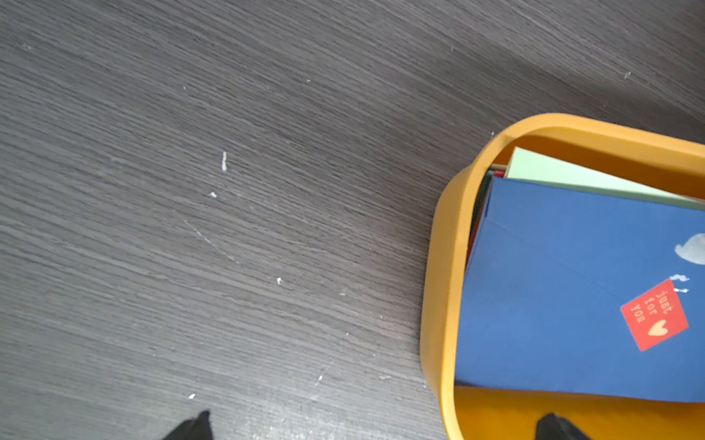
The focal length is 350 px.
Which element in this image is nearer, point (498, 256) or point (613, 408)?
point (498, 256)

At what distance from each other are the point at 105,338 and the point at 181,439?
13.0 centimetres

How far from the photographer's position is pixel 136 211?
187 millimetres

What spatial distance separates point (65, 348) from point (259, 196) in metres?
0.120

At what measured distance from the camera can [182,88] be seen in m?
0.194

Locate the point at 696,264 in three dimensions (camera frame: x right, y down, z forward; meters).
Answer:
(0.171, 0.021, 0.166)

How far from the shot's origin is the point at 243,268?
194mm

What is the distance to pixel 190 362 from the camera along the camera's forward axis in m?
0.187

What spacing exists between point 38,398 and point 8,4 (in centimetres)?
18.1

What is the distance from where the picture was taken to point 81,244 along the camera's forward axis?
0.599ft

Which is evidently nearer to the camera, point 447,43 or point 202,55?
point 202,55

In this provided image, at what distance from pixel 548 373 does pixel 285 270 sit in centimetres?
15.4

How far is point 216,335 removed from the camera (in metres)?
0.190

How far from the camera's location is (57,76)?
185mm

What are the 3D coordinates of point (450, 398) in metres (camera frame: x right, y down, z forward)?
(0.042, 0.072, 0.145)

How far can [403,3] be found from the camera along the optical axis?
0.217 meters

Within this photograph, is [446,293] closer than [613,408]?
Yes
